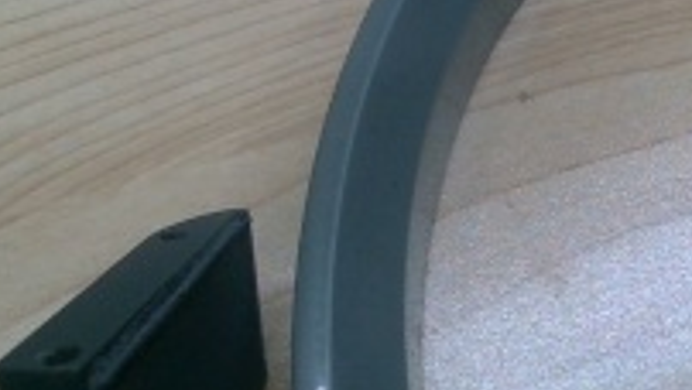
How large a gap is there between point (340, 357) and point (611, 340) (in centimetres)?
4.5

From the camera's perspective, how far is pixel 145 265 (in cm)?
8.1

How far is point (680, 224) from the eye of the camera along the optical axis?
0.105m

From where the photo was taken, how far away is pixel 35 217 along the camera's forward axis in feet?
0.407

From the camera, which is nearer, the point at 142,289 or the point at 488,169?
the point at 142,289

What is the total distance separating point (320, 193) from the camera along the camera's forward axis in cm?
8.3

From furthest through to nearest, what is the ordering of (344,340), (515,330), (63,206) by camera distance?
1. (63,206)
2. (515,330)
3. (344,340)

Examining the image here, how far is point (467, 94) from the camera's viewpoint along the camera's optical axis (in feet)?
0.387

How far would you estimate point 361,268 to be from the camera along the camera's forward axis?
0.079 metres

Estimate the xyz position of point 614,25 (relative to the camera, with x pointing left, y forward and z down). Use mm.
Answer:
(-47, 124, -30)

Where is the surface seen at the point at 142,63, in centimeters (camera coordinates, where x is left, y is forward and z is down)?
(3.4, 13.6, -2.2)

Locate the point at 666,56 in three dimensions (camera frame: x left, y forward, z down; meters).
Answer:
(-0.054, 0.119, -0.024)

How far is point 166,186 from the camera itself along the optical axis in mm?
123

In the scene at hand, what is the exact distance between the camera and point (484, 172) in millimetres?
115

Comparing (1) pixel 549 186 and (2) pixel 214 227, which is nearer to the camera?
(2) pixel 214 227

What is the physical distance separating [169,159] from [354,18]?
4.0 cm

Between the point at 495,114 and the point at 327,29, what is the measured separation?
3.4 cm

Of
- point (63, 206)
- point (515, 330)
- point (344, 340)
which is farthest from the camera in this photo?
point (63, 206)

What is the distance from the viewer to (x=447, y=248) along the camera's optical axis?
11.0 cm

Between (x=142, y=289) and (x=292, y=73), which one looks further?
(x=292, y=73)

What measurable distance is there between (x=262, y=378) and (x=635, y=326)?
0.051 m

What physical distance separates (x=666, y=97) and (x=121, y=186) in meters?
0.088
